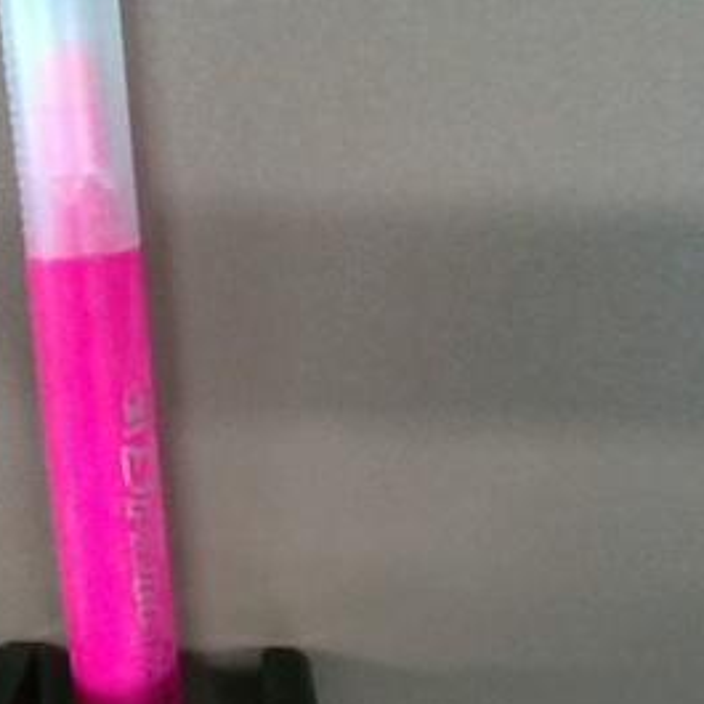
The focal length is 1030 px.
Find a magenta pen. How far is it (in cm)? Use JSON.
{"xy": [104, 548], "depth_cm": 13.9}
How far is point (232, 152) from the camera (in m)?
0.139
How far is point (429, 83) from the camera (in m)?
0.136
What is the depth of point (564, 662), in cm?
15.3
